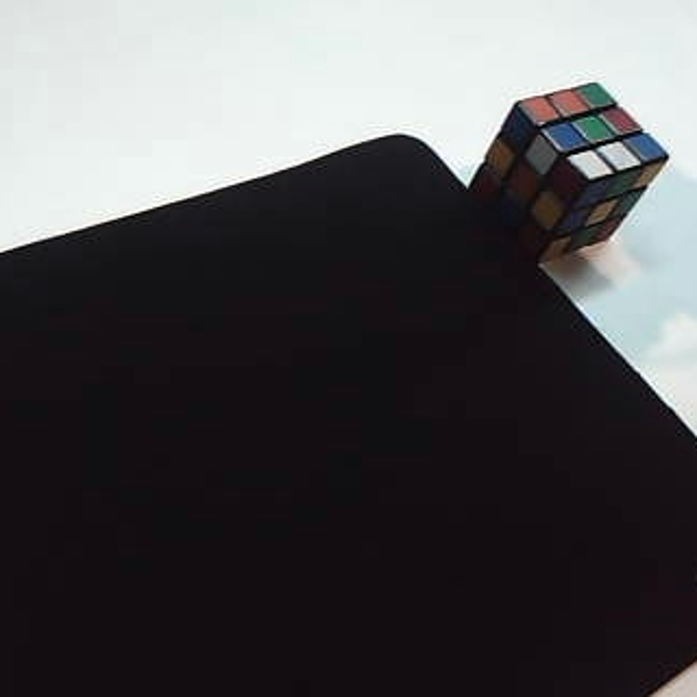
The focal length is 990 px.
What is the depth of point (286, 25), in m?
0.572
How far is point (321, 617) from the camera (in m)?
0.360
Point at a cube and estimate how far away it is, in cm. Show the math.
Location: (567, 164)
Edge pixels: (506, 225), (621, 110)
Size in pixels = sqrt((621 - 506)^2 + (225 - 110)^2) = 163 px
Actual size: about 7.7 cm
Depth = focal length * actual size / size in pixels = 990 * 7.7 / 163 = 46.8 cm
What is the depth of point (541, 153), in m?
0.471
